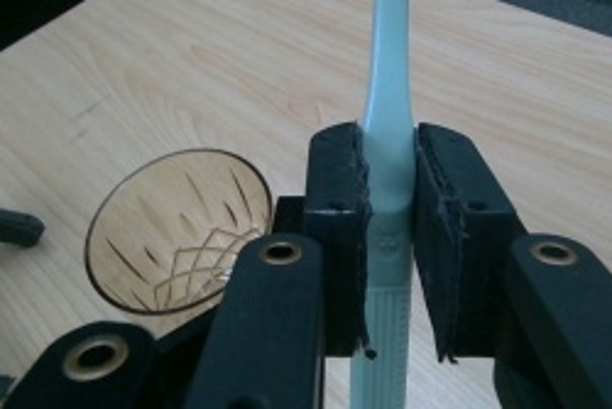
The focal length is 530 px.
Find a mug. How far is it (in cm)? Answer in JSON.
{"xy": [179, 224], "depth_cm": 26.0}
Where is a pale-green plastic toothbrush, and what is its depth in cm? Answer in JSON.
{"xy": [388, 62], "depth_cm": 9.9}
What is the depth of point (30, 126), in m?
0.417
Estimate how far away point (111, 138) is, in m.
0.397
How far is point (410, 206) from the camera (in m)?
0.101
